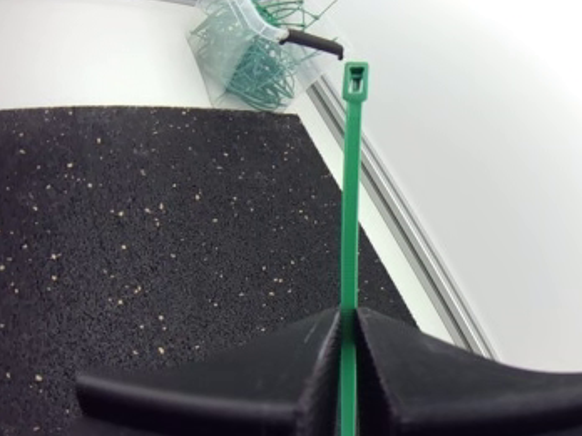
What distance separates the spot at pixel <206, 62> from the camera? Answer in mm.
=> 579
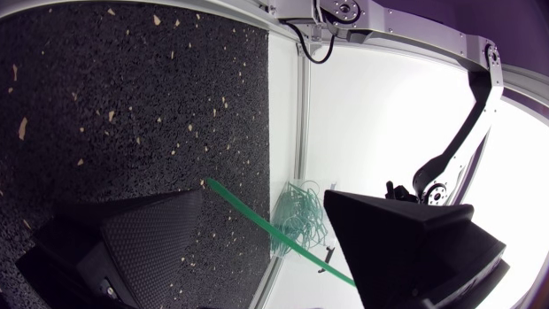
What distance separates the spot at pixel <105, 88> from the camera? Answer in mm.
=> 76
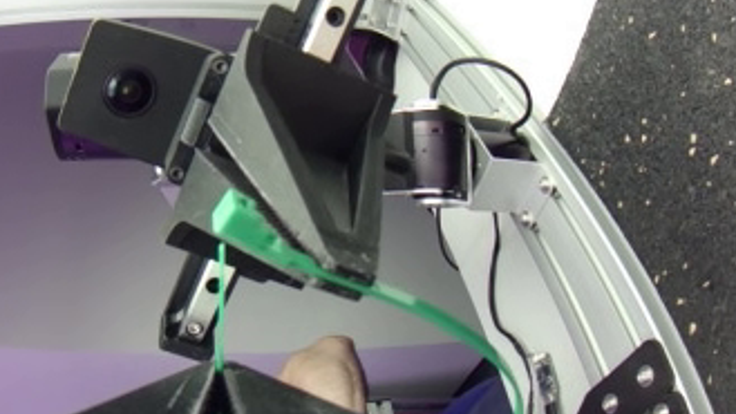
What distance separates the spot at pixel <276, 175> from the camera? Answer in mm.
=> 104
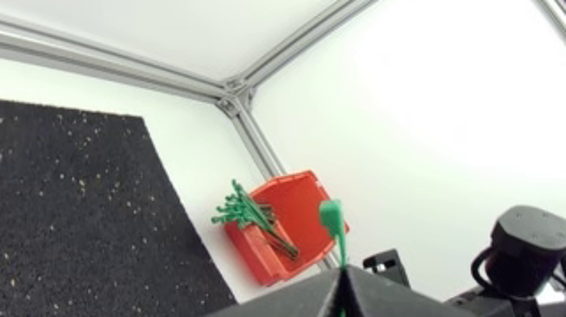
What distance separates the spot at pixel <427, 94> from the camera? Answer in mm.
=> 814
